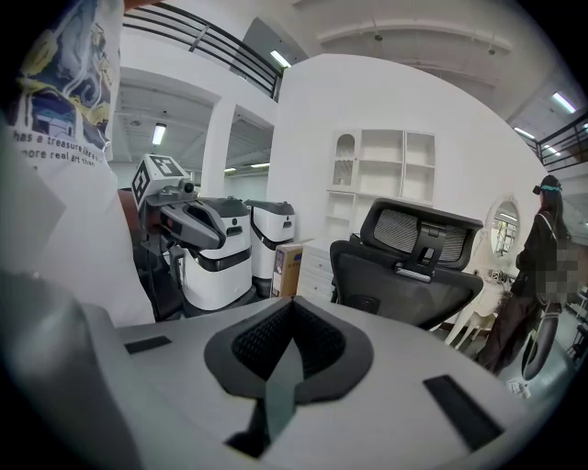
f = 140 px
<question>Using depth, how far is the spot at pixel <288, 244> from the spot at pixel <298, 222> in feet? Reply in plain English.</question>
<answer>About 2.0 ft.</answer>
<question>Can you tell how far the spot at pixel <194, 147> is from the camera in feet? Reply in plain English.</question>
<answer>The spot at pixel <194, 147> sits about 10.1 ft away.</answer>
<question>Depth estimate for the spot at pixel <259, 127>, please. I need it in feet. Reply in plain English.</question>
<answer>Roughly 6.7 ft.</answer>
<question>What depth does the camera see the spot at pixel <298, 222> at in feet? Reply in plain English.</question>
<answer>Roughly 6.1 ft.</answer>
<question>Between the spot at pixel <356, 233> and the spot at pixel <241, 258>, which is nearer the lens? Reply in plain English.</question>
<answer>The spot at pixel <241, 258>, by the look of it.</answer>
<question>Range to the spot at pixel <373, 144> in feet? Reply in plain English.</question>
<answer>The spot at pixel <373, 144> sits about 4.0 ft away.</answer>
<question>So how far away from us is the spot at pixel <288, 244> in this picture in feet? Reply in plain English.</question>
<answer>I'd estimate 4.3 ft.</answer>
